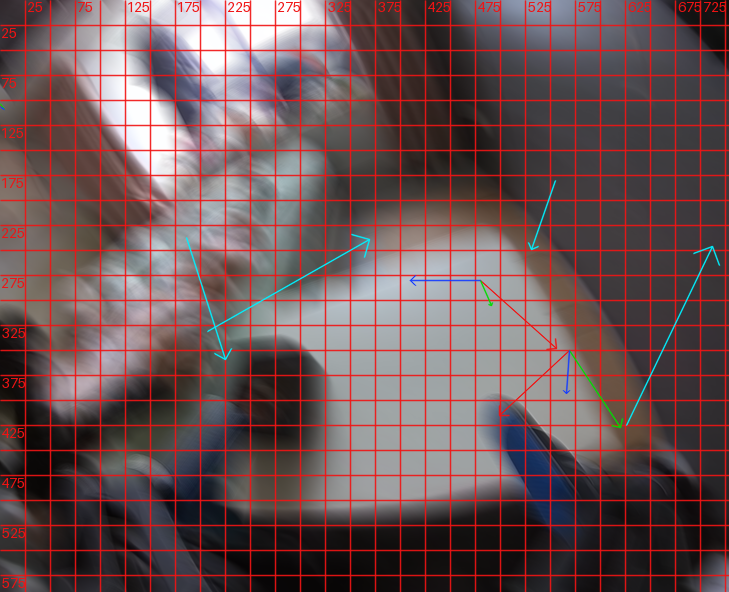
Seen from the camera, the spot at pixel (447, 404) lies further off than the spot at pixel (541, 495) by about 23.5 cm.
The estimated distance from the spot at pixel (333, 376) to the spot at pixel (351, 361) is 3.2 cm.
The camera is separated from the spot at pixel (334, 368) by 39.5 cm.
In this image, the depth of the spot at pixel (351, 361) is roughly 39.3 cm.
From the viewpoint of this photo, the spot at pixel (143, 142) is 165.7 cm away.
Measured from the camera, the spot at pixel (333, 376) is 38.5 cm away.
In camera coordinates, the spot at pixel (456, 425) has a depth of 27.5 cm.
